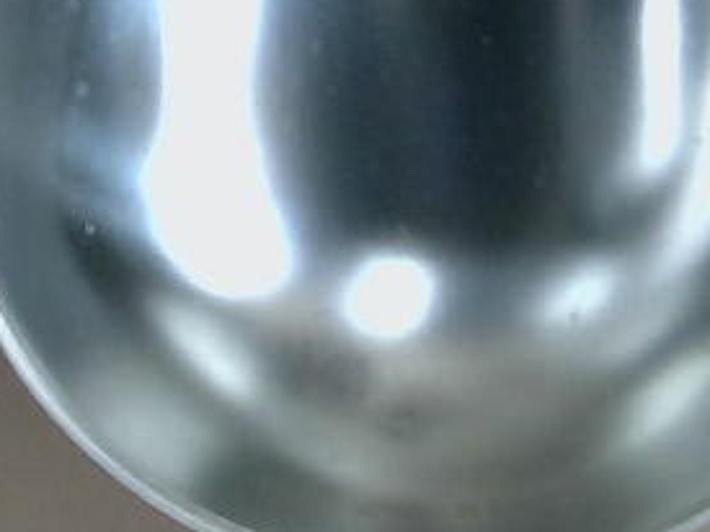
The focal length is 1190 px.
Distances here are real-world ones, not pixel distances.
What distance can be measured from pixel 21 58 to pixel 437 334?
0.176ft

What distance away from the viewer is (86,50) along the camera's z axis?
129 mm

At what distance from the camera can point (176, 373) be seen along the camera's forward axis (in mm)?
127

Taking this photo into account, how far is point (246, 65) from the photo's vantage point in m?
0.128

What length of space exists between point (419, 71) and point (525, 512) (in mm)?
48

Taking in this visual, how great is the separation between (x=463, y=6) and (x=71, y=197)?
1.84 inches

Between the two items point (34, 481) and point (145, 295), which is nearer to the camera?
point (145, 295)

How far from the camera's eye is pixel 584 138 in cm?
13.0

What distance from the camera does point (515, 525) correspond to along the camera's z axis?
0.121 m

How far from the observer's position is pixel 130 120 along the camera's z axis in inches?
5.06

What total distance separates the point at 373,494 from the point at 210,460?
0.68 inches

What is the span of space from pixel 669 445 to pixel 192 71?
0.065m

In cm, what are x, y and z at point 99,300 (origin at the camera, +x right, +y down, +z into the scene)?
(-2.7, 0.4, 12.7)

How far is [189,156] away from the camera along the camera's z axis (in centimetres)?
12.8

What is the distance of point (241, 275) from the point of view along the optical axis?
12.8 centimetres

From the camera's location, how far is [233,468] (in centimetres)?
12.3

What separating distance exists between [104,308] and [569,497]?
0.174 ft

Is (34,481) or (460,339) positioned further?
(34,481)

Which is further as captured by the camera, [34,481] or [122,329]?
[34,481]

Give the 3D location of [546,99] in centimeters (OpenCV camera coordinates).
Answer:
(2.1, -1.8, 13.0)

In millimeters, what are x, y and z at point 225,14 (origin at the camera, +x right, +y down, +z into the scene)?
(-14, -27, 128)
